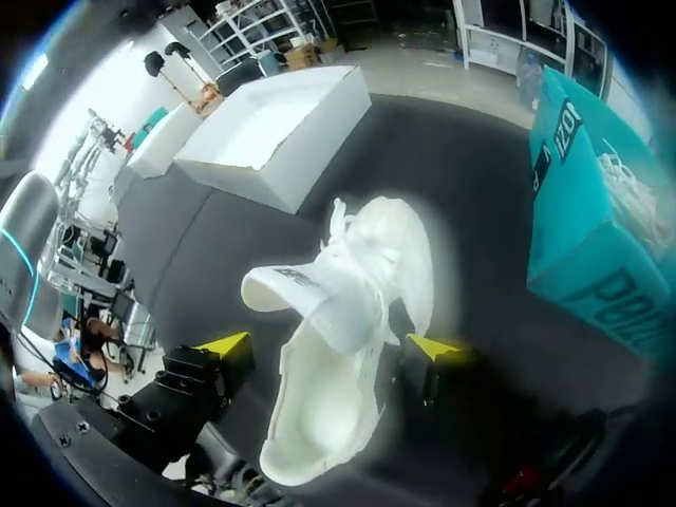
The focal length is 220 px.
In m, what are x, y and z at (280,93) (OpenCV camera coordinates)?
(-0.131, -0.415, 0.455)

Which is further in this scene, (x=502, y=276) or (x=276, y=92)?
(x=276, y=92)

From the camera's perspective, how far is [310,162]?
307 mm

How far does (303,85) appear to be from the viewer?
398mm

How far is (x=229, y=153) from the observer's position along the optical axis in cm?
48.1

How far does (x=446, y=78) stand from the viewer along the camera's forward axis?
142.3 cm

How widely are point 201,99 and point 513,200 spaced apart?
4824 mm

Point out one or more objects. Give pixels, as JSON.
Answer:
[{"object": "white shoe", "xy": [344, 327]}]

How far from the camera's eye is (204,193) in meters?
0.456

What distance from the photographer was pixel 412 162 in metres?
0.294

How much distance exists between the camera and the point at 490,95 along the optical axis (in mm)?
1195

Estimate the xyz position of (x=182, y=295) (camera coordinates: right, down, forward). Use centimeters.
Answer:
(-29.1, 7.9, 36.1)

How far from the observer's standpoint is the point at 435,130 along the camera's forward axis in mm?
302

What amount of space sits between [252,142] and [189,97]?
4243 millimetres

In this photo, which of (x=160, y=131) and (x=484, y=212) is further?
(x=160, y=131)

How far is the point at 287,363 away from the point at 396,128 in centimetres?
37.8

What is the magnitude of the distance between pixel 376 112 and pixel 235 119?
393 millimetres
